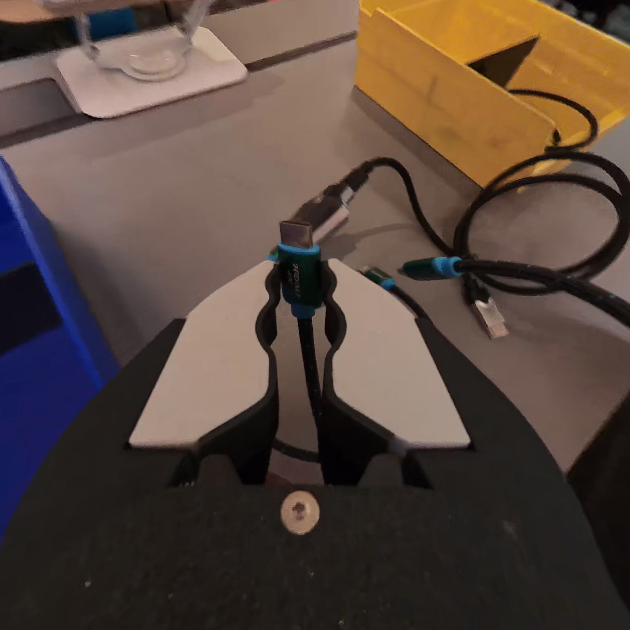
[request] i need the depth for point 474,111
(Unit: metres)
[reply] 0.329
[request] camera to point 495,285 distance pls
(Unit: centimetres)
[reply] 29.4
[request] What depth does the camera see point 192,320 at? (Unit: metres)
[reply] 0.093
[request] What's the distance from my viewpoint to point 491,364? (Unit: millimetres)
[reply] 292
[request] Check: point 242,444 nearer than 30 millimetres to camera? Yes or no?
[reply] no
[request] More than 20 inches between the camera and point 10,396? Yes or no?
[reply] no
